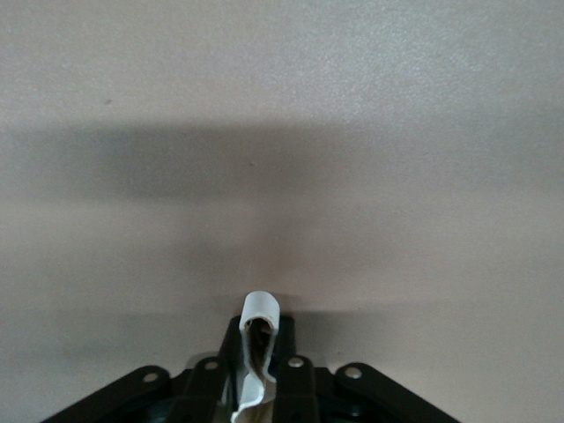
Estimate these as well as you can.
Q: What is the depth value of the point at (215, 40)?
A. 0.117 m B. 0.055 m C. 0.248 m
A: A
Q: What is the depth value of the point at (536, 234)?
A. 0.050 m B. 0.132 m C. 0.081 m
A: B
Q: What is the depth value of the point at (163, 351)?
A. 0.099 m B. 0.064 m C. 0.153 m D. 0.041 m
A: C
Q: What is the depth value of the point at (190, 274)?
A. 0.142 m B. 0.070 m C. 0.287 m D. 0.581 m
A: A
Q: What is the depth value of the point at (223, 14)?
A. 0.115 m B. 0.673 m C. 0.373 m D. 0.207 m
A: A
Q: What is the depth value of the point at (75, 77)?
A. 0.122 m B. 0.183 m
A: A
